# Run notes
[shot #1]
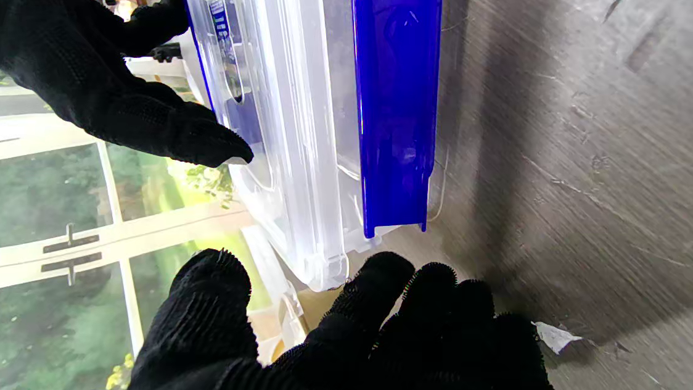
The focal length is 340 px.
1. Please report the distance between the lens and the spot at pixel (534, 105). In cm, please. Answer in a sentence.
The spot at pixel (534, 105) is at a depth of 10.4 centimeters.
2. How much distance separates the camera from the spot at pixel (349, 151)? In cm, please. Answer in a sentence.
Seen from the camera, the spot at pixel (349, 151) lies at a depth of 12.0 centimeters.
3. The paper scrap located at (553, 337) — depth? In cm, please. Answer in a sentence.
Along the camera's viewing axis, the paper scrap located at (553, 337) is 12.1 centimeters out.
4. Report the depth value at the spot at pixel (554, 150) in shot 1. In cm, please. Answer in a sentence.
Looking through the camera, the spot at pixel (554, 150) in shot 1 is about 10.2 centimeters away.
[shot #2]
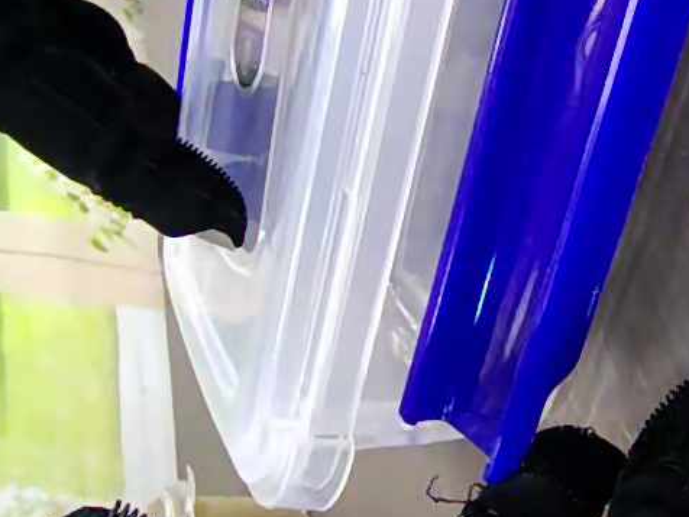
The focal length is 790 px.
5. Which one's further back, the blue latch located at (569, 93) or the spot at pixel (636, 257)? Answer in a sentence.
Checking the blue latch located at (569, 93) against the spot at pixel (636, 257), the farther from the camera turns out to be the spot at pixel (636, 257).
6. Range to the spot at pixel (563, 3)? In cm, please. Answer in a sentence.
The estimated depth of the spot at pixel (563, 3) from the camera is 12.2 centimeters.
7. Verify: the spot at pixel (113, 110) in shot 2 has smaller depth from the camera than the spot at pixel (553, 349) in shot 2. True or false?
false
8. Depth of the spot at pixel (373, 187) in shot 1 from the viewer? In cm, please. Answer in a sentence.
The camera is separated from the spot at pixel (373, 187) in shot 1 by 11.8 centimeters.
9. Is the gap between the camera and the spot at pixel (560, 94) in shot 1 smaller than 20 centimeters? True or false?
true
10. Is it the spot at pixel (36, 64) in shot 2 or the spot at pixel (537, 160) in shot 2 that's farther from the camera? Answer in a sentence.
For the spot at pixel (36, 64) in shot 2 versus the spot at pixel (537, 160) in shot 2, the deeper object is the spot at pixel (36, 64) in shot 2.
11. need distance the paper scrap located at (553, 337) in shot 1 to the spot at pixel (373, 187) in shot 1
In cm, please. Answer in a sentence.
The distance from the paper scrap located at (553, 337) in shot 1 to the spot at pixel (373, 187) in shot 1 is 8.7 centimeters.
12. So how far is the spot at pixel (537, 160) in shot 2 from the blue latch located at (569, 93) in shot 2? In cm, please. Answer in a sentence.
The estimated distance from the blue latch located at (569, 93) in shot 2 to the spot at pixel (537, 160) in shot 2 is 1.2 centimeters.
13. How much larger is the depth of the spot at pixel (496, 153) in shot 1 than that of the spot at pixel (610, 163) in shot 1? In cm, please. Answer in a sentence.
Relative to the spot at pixel (610, 163) in shot 1, the spot at pixel (496, 153) in shot 1 is further back by 3.1 centimeters.
